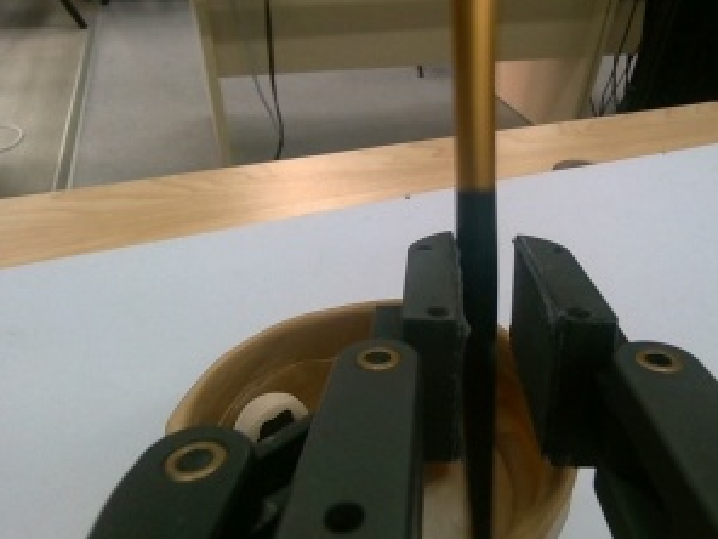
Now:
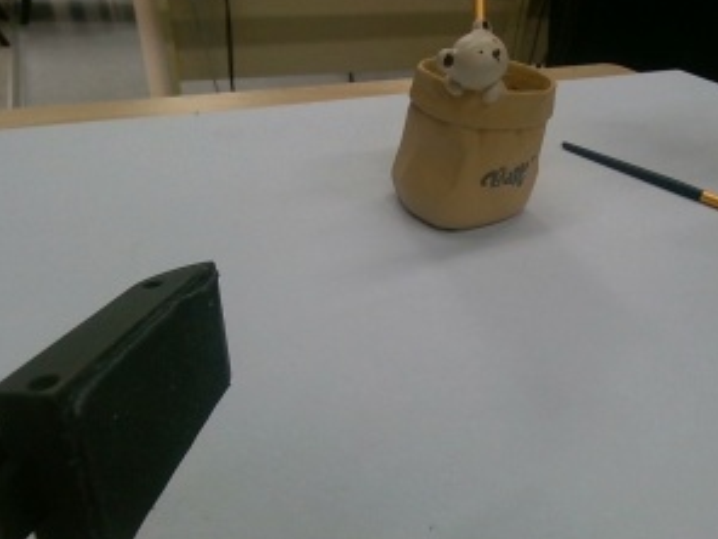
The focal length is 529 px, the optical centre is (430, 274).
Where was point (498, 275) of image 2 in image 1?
out of view
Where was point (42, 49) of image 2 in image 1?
[116, 30]
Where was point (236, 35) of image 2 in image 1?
[276, 27]
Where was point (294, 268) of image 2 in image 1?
out of view
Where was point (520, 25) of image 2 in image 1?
[610, 9]
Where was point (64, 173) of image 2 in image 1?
out of view
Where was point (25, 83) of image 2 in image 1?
[92, 68]
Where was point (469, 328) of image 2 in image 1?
out of view
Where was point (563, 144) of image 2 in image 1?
hidden
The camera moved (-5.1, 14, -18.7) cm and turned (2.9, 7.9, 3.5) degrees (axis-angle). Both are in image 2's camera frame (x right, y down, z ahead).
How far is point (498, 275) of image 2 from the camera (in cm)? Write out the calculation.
Match in image 1: out of view, so can't triangulate
Depth by eye ~ 26.5 cm
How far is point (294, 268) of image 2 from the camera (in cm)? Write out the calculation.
Match in image 1: out of view, so can't triangulate
Depth by eye ~ 25.1 cm
